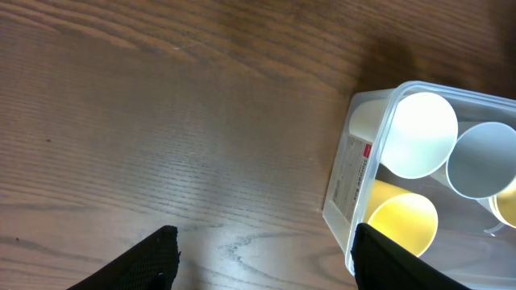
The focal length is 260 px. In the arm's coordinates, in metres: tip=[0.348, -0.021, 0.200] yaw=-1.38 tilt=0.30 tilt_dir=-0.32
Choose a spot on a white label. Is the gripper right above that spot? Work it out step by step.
White label: at (353, 160)
Spot straight below the gripper: (230, 140)
Gap right in the image ≈ 0.120 m
Gap up in the image ≈ -0.013 m
Image right, in the arm's axes = (cos(yaw), sin(yaw)) = (cos(-1.38), sin(-1.38)) = (0.190, -0.982)
Image up, in the arm's axes = (-sin(yaw), cos(yaw)) = (0.982, 0.190)
Move = gap right × image right + gap up × image up = 0.120 × (0.190, -0.982) + (-0.013) × (0.982, 0.190) = (0.010, -0.120) m
Target = tip + move = (0.348, -0.021) + (0.010, -0.120) = (0.358, -0.141) m
Distance to move = √(0.010² + (-0.120)²) = 0.120 m
Lined up (within 0.02 m)? 0.120 ≥ 0.02, so no
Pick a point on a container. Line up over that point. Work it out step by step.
Container: at (470, 253)
Spot straight below the gripper: (230, 140)
Gap right in the image ≈ 0.348 m
Gap up in the image ≈ -0.174 m
Image right, in the arm's axes = (cos(yaw), sin(yaw)) = (cos(-1.38), sin(-1.38)) = (0.190, -0.982)
Image up, in the arm's axes = (-sin(yaw), cos(yaw)) = (0.982, 0.190)
Move = gap right × image right + gap up × image up = 0.348 × (0.190, -0.982) + (-0.174) × (0.982, 0.190) = (-0.105, -0.375) m
Target = tip + move = (0.348, -0.021) + (-0.105, -0.375) = (0.243, -0.396) m
Distance to move = √((-0.105)² + (-0.375)²) = 0.389 m
Already lined up (within 0.02 m)? 0.389 ≥ 0.02, so no
